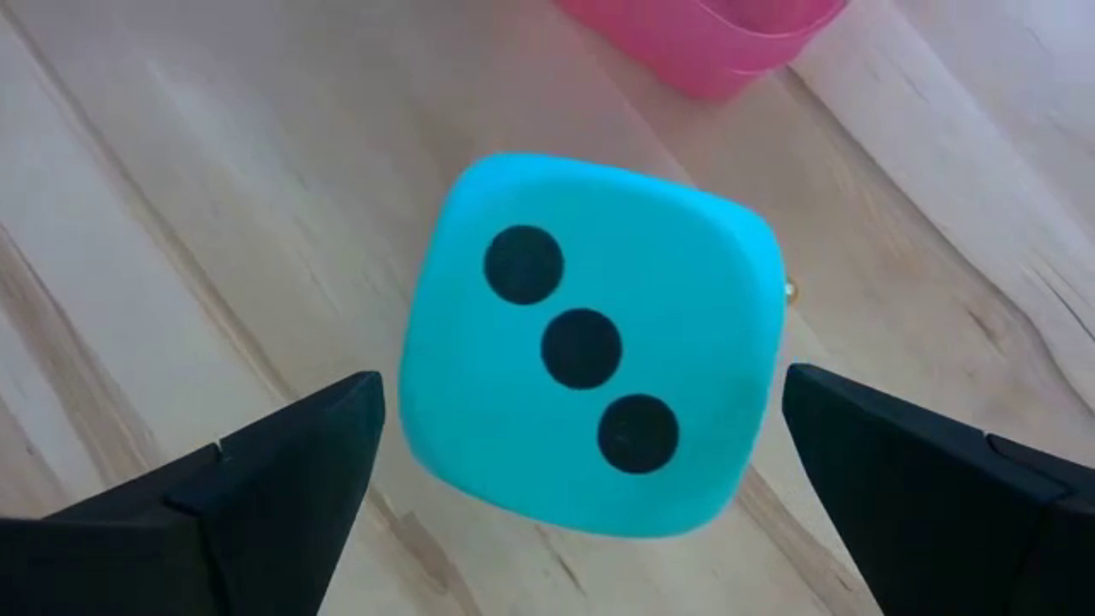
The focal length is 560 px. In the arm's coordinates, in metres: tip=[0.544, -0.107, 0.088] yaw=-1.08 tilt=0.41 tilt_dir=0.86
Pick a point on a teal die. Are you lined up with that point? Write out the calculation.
Teal die: at (591, 348)
Going straight down, the gripper lands at: (599, 391)
Offset right in the image ≈ -0.002 m
Offset up in the image ≈ 0.009 m
Image right, in the arm's axes = (cos(yaw), sin(yaw)) = (cos(-1.08), sin(-1.08)) = (0.471, -0.882)
Image up, in the arm's axes = (-sin(yaw), cos(yaw)) = (0.882, 0.471)
Move = offset right × image right + offset up × image up = -0.002 × (0.471, -0.882) + 0.009 × (0.882, 0.471) = (0.007, 0.006) m
Goal = tip + move = (0.544, -0.107) + (0.007, 0.006) = (0.551, -0.101) m
Length of the move = √(0.007² + 0.006²) = 0.009 m
Lined up (within 0.02 m)? 0.009 < 0.02, so yes
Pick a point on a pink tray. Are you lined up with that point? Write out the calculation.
Pink tray: at (709, 43)
Going straight down, the gripper lands at: (599, 391)
Offset right in the image ≈ 0.027 m
Offset up in the image ≈ 0.085 m
Image right, in the arm's axes = (cos(yaw), sin(yaw)) = (cos(-1.08), sin(-1.08)) = (0.471, -0.882)
Image up, in the arm's axes = (-sin(yaw), cos(yaw)) = (0.882, 0.471)
Move = offset right × image right + offset up × image up = 0.027 × (0.471, -0.882) + 0.085 × (0.882, 0.471) = (0.088, 0.016) m
Goal = tip + move = (0.544, -0.107) + (0.088, 0.016) = (0.632, -0.091) m
Length of the move = √(0.088² + 0.016²) = 0.089 m
Lined up (within 0.02 m)? 0.089 ≥ 0.02, so no
